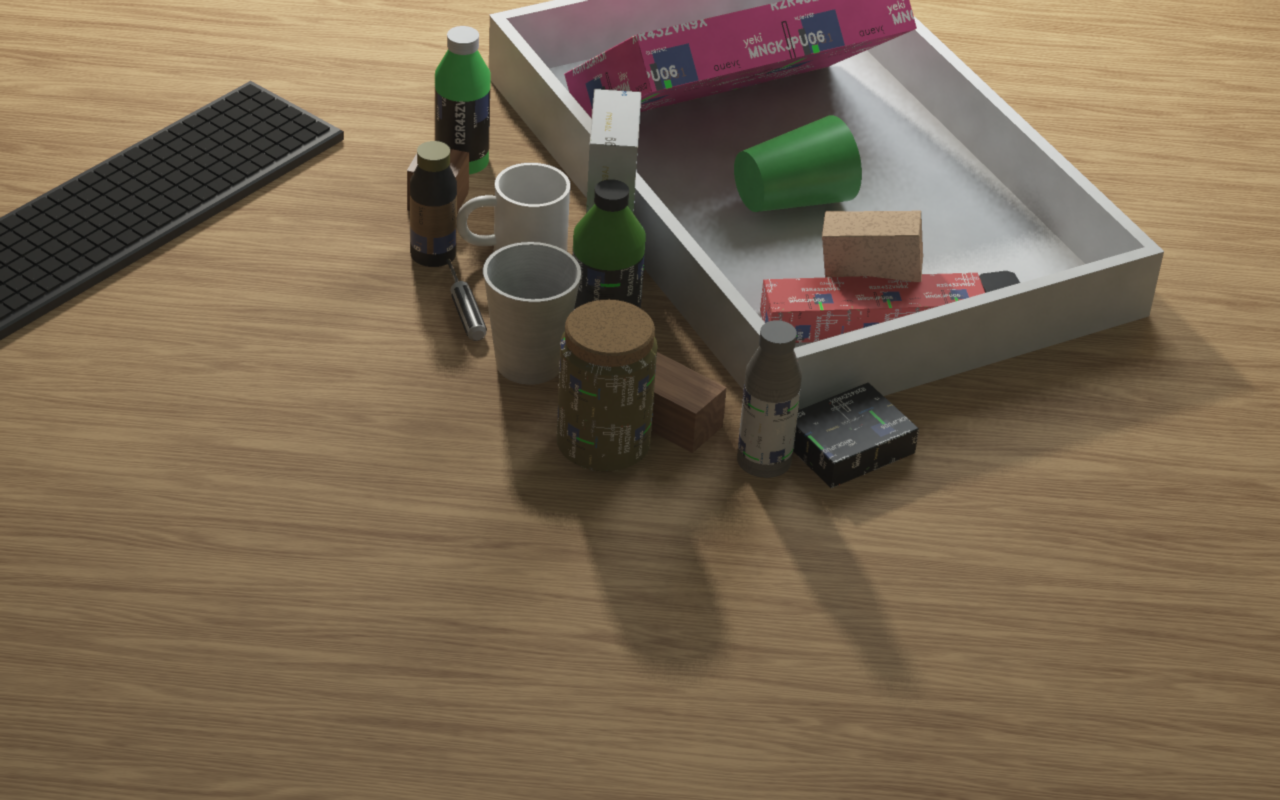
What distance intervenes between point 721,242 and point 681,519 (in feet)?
1.271

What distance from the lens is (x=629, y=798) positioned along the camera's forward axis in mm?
1921

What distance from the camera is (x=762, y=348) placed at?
213.1cm

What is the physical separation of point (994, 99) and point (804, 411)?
0.478 m

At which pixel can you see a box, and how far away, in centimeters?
(739,49), 244.4 centimeters

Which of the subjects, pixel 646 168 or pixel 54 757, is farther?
pixel 646 168

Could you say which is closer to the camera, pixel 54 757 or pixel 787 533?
pixel 54 757

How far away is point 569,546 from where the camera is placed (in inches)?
83.67

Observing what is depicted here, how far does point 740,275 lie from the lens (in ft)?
7.918

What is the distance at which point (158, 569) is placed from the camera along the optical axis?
6.822 feet

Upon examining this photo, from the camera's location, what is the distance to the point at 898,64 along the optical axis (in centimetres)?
267.3

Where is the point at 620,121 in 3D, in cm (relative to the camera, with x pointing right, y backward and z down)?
(-1.7, -228.1, -24.5)

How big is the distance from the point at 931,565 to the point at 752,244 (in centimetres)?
44.8

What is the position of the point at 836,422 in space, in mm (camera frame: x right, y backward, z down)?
(168, -2218, 19)

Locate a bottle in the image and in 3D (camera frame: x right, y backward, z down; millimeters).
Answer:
(770, 403), at (108, -2149, 3)

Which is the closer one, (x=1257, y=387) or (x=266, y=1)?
(x=1257, y=387)

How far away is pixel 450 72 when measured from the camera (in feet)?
8.046

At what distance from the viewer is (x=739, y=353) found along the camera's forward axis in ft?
7.473

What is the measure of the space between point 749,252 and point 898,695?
57.2cm
